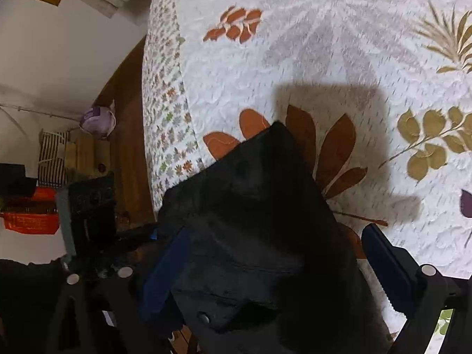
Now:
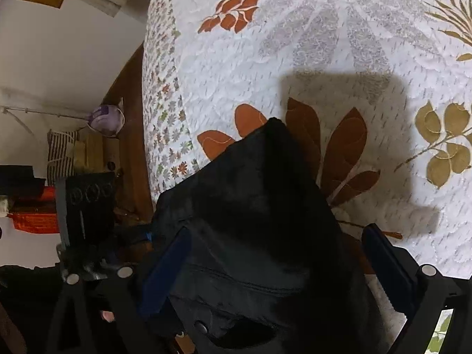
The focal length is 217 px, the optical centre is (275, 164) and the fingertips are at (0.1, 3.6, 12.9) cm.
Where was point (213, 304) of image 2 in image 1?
[218, 293]
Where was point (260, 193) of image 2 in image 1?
[265, 188]
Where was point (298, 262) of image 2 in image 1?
[298, 248]
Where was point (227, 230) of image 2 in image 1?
[235, 221]
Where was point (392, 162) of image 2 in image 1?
[377, 159]
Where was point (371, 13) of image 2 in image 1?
[362, 31]
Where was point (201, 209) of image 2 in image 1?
[209, 203]
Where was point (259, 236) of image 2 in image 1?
[265, 224]
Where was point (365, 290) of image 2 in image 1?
[357, 273]
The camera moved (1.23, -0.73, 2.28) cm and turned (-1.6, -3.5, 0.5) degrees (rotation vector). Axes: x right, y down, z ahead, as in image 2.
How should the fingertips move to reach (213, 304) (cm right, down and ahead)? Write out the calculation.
Match in image 1: (218, 293)
Lens distortion: too large to triangulate
Depth by eye ≈ 15.4 cm
Right of the camera ≈ -5.5 cm
Down from the camera ≈ 12.2 cm
Offset = (right, down, depth) − fingertips = (-5.5, 12.2, 15.4) − (0.1, 3.6, 12.9) = (-5.6, 8.6, 2.5) cm
If I closed now, would that point be between the fingertips? no
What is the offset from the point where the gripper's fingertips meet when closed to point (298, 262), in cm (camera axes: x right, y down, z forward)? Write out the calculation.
Match in image 1: (298, 248)
Lens distortion: too large to triangulate
Depth by eye ≈ 11.5 cm
Right of the camera ≈ 1.3 cm
Down from the camera ≈ 5.6 cm
Offset = (right, down, depth) − fingertips = (1.3, 5.6, 11.5) − (0.1, 3.6, 12.9) = (1.2, 2.0, -1.4) cm
If I closed now, would that point be between the fingertips? maybe
